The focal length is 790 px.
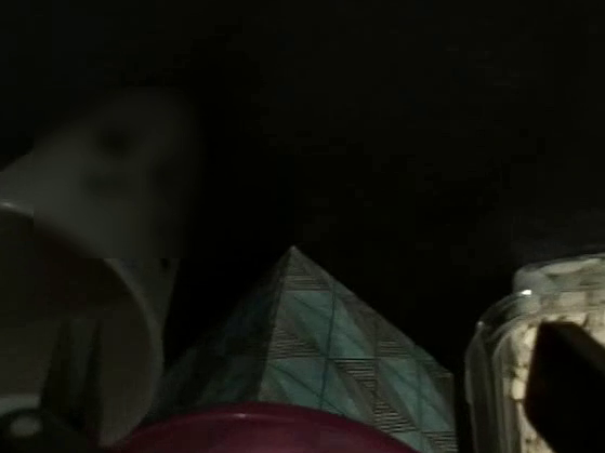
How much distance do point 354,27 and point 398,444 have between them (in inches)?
7.15

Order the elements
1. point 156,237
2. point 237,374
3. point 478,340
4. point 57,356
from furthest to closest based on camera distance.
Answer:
point 478,340, point 237,374, point 156,237, point 57,356

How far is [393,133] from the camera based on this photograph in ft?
1.254

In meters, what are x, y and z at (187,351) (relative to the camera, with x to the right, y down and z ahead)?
(-0.061, 0.067, 0.414)

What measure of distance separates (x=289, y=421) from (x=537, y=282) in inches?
6.18

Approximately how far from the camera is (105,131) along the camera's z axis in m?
0.308

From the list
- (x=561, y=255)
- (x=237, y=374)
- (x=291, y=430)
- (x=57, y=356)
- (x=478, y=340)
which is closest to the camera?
(x=57, y=356)

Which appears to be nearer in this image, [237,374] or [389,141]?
[237,374]

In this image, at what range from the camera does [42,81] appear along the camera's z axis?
385 mm

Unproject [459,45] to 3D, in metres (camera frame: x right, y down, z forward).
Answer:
(0.065, -0.077, 0.363)

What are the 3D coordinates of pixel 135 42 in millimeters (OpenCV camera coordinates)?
(-79, -87, 373)

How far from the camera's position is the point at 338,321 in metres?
0.384

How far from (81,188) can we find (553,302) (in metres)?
0.229

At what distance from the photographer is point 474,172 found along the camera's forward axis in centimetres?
38.7

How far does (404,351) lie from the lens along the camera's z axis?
0.410 metres

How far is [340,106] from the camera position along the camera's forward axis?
0.379 metres

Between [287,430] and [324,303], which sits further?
[324,303]

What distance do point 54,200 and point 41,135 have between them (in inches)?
7.50

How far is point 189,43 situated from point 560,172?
0.177 metres

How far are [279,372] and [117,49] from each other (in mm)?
173

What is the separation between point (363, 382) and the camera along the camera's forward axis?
356 millimetres

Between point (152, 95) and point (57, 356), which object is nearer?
point (57, 356)

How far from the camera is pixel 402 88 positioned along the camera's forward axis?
1.223 ft
